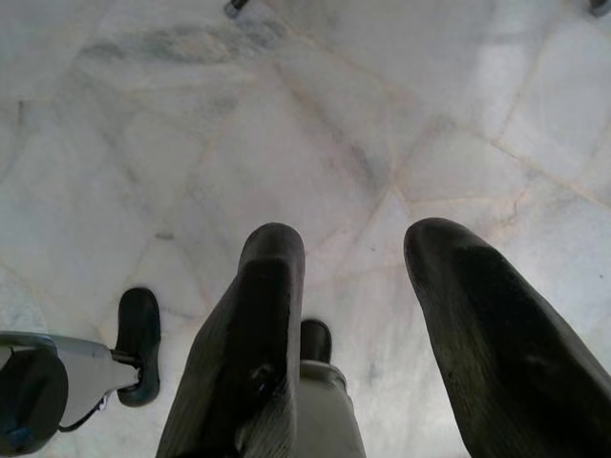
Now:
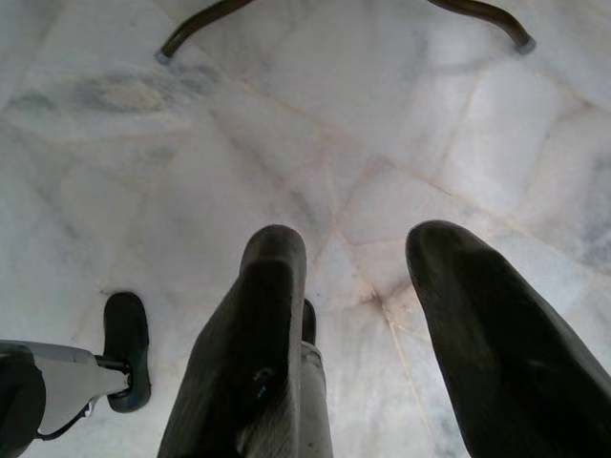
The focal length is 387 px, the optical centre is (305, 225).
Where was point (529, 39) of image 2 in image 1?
[605, 1]
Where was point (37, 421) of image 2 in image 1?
moved
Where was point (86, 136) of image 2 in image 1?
[152, 85]
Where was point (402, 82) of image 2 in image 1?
[468, 43]
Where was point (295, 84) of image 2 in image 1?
[359, 41]
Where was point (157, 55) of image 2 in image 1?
[226, 8]
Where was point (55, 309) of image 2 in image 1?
[112, 250]
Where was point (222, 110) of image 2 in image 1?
[286, 64]
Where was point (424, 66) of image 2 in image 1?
[491, 27]
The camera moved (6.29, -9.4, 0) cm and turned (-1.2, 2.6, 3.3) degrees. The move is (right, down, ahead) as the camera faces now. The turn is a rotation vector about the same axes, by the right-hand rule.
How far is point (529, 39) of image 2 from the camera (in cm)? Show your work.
Match in image 1: (605, 1)
Lens distortion: small
Without the rotation = (605, 1) rotated by (1.2, -2.6, -3.3) degrees = (568, -19)
Disparity in y = -19 − 39 = -58 px
Pixels from centre = -19 − 225 = -244 px
Depth = (focal length × move down − pixels from centre × move ahead) / disparity = (387 × (-9.4) − (-244) × 0) / (-58) = (-3637.8 − 0) / (-58) = -3637.8 / (-58) = 62.7 cm
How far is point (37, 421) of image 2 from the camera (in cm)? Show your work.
Match in image 1: it moved, so can't triangulate
Depth ≈ 35.6 cm
